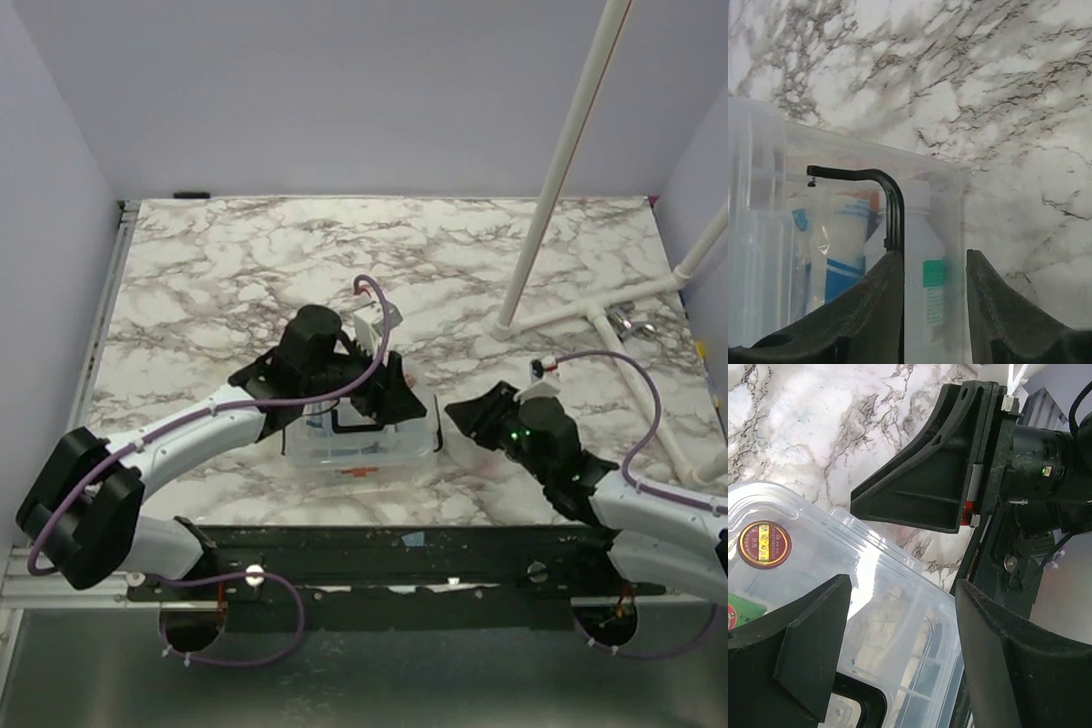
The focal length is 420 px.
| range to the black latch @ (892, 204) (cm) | 17.2 |
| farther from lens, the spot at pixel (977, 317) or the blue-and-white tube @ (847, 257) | blue-and-white tube @ (847, 257) |
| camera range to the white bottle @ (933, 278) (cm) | 23.1 |
